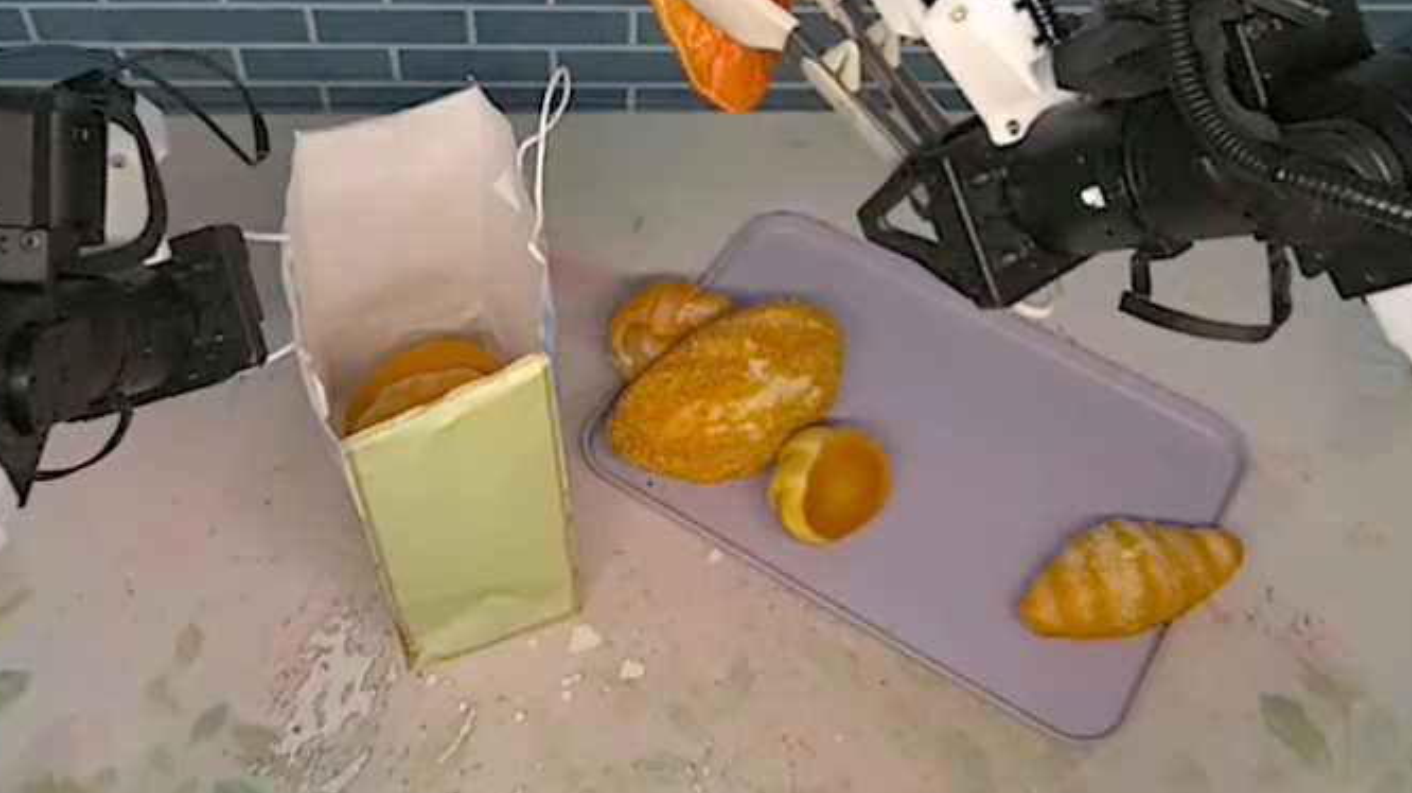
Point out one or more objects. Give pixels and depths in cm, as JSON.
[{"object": "white green paper bag", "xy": [418, 223], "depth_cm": 93.2}, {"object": "small golden roll", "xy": [647, 325], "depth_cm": 104.3}]
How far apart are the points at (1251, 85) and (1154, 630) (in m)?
0.56
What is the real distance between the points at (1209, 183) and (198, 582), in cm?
70.1
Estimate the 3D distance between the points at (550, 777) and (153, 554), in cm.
29.6
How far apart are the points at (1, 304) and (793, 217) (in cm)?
74.1
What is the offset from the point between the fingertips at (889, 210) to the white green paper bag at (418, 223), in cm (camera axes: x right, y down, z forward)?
-23.9, 0.0, 24.7
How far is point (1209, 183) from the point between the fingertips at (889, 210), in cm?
19.0
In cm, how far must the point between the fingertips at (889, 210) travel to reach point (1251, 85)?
22.4
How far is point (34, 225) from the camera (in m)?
0.57
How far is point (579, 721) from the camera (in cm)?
92.5
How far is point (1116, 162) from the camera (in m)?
0.55
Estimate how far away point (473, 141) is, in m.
0.91
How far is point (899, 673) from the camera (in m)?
0.95
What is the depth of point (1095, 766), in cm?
90.8
